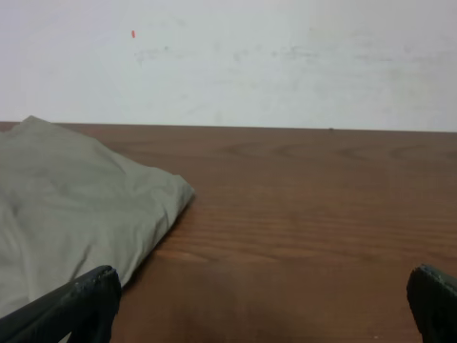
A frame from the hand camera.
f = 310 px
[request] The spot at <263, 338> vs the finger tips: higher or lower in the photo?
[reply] lower
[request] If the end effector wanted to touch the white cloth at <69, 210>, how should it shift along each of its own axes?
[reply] 17.3 centimeters to the left / 7.8 centimeters down / 15.8 centimeters forward
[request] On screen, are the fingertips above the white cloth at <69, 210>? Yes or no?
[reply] no
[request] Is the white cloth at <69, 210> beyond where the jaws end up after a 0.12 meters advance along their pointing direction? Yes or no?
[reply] yes
